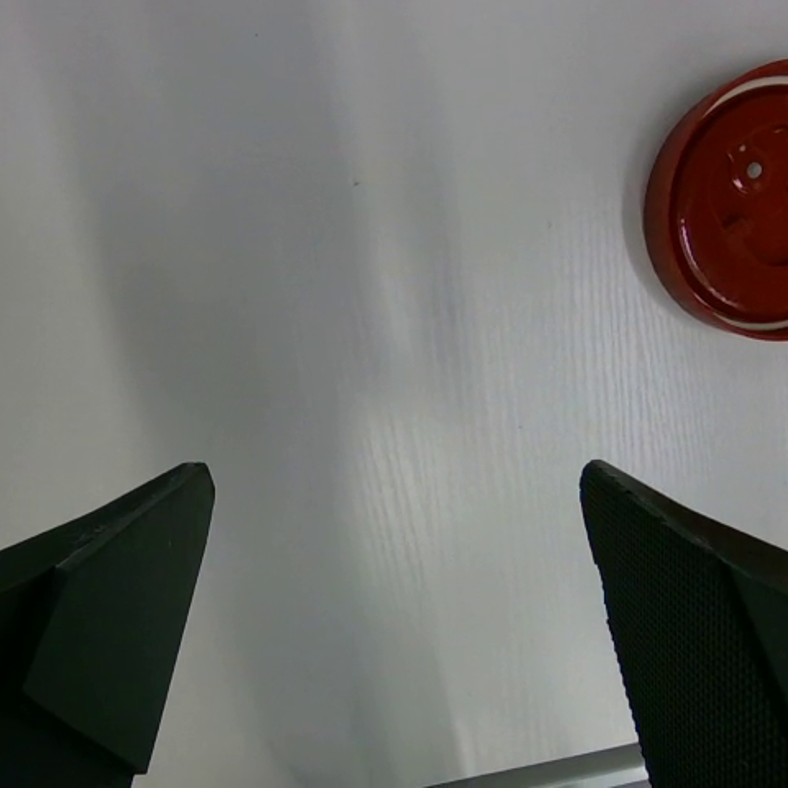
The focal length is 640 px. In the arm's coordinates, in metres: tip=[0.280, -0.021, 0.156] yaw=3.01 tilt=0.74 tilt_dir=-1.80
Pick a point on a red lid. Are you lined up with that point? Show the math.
Red lid: pixel (777, 181)
Spot straight below the gripper: (366, 396)
Gap right in the image ≈ 0.183 m
Gap up in the image ≈ 0.094 m
Image right, in the arm's axes = (cos(yaw), sin(yaw)) = (cos(3.01), sin(3.01)) = (-0.991, 0.131)
Image up, in the arm's axes = (-sin(yaw), cos(yaw)) = (-0.131, -0.991)
Move = gap right × image right + gap up × image up = 0.183 × (-0.991, 0.131) + 0.094 × (-0.131, -0.991) = (-0.194, -0.069) m
New position = tip + move = (0.280, -0.021) + (-0.194, -0.069) = (0.086, -0.090) m
Length of the move = √((-0.194)² + (-0.069)²) = 0.206 m
Lined up (within 0.02 m)? 0.206 ≥ 0.02, so no
